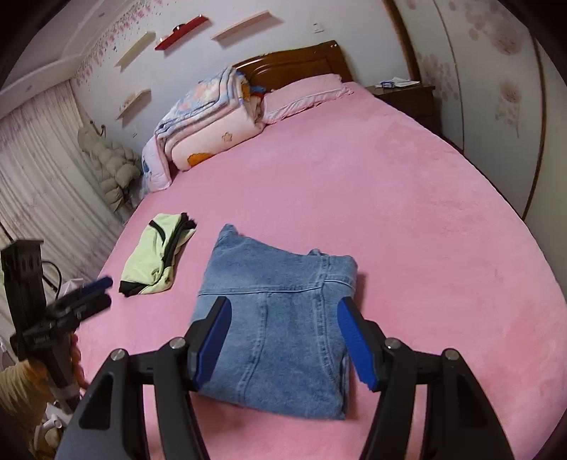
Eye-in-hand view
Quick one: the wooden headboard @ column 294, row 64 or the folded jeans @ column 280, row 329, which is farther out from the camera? the wooden headboard
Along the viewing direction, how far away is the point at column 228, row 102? 1.006 metres
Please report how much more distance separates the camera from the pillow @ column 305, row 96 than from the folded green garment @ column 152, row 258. 0.546 metres
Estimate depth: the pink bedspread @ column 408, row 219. 0.363 metres
